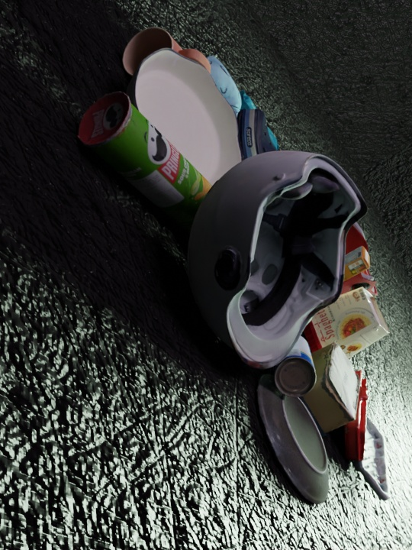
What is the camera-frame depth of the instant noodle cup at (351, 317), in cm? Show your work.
Opposite edges: (310, 348), (378, 306)
Actual span across the view ≈ 13.9 cm
Span in pixels = sqrt((378 - 310)^2 + (348 - 306)^2) = 80 px
Focal length ≈ 700 px
Distance from the camera = focal length * actual span / span in pixels = 700 * 13.9 / 80 = 121.6 cm
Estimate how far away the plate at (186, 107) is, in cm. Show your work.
Opposite edges: (142, 61), (240, 161)
Actual span across the view ≈ 19.3 cm
Span in pixels = sqrt((240 - 142)^2 + (161 - 61)^2) = 140 px
Distance from the camera = focal length * actual span / span in pixels = 700 * 19.3 / 140 = 96.5 cm
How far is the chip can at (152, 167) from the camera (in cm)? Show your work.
Opposite edges: (90, 106), (201, 201)
Actual span across the view ≈ 17.7 cm
Span in pixels = sqrt((201 - 90)^2 + (201 - 106)^2) = 146 px
Distance from the camera = focal length * actual span / span in pixels = 700 * 17.7 / 146 = 84.9 cm
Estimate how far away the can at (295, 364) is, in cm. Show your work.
Opposite edges: (299, 336), (299, 396)
Actual span across the view ≈ 8.1 cm
Span in pixels = 396 - 336 = 60 px
Distance from the camera = focal length * actual span / span in pixels = 700 * 8.1 / 60 = 94.5 cm
